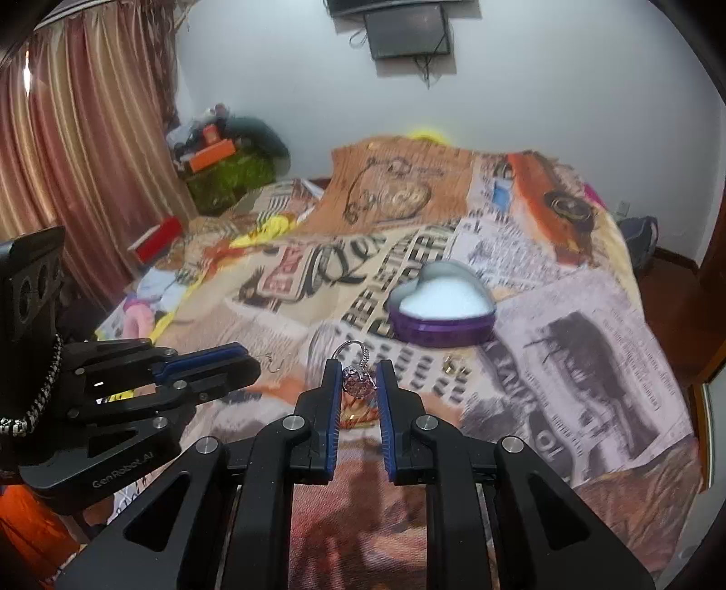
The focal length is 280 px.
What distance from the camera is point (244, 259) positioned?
16.88 inches

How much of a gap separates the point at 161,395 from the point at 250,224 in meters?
1.031

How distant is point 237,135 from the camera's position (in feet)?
4.386

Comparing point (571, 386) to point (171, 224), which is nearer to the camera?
point (571, 386)

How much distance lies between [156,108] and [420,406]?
224.5 cm

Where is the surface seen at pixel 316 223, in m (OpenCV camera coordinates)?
(-0.090, -0.188, 0.669)

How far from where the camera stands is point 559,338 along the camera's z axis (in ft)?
0.699

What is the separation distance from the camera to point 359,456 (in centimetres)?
16.2

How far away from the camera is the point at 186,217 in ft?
5.288

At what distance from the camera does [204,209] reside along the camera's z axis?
1604 millimetres

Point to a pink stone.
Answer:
(360, 384)

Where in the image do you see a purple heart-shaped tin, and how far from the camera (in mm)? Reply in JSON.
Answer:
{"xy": [443, 308], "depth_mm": 246}

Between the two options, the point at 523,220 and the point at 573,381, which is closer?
the point at 573,381

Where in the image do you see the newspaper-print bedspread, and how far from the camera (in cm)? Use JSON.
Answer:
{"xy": [567, 327], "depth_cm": 21.9}

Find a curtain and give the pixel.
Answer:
(82,149)

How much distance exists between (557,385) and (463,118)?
1412mm

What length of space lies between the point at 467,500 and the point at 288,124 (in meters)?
1.884

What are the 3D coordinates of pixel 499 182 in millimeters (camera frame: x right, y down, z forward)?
(385, -309, 620)

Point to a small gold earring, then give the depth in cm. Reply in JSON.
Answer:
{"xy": [452, 363], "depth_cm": 22.5}

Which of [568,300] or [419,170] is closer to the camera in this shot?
[568,300]

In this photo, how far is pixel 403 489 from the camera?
132 mm

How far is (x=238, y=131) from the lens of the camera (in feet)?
4.341
